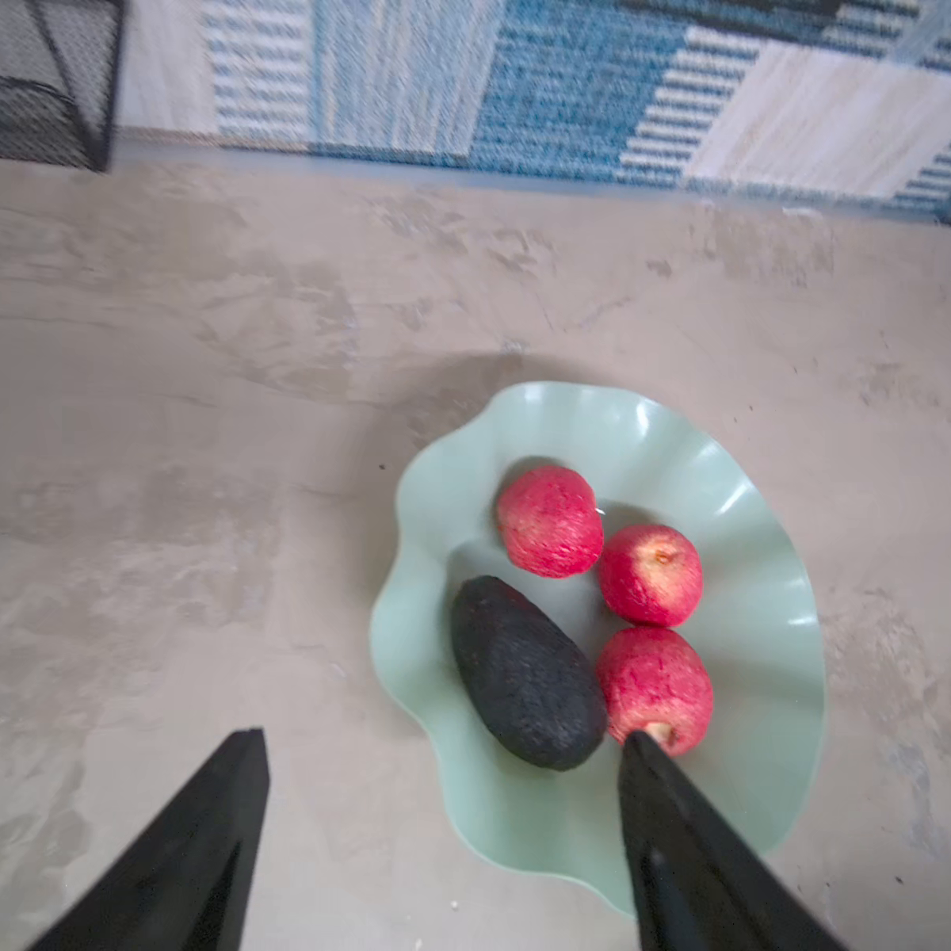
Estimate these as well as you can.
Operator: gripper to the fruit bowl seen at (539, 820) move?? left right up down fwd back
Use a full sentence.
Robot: Seen from the gripper's frame, the fingertips reach the fruit bowl seen at (539, 820) by moving 44 millimeters right, 141 millimeters down and 75 millimeters forward.
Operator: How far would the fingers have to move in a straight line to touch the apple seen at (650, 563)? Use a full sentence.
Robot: The gap from the gripper tips to the apple seen at (650, 563) is around 219 millimeters.
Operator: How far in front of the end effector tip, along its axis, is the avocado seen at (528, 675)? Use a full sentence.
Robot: Depth-wise, along the approach, the avocado seen at (528, 675) lies in front of the fingers by 115 millimeters.
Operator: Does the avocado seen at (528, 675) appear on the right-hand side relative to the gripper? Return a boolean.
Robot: True
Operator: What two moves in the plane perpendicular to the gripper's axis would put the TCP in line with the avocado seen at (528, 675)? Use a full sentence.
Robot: In the gripper's own frame, pointing the fingers straight at the avocado seen at (528, 675) calls for a shift of 42 millimeters right and 104 millimeters down.
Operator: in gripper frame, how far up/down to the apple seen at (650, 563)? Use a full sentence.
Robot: For the arm to point straight at the apple seen at (650, 563), its up/down shift in gripper coordinates is 84 millimeters down.
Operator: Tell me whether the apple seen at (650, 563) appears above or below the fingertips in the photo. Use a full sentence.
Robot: The apple seen at (650, 563) appears above the fingertips in the photo.
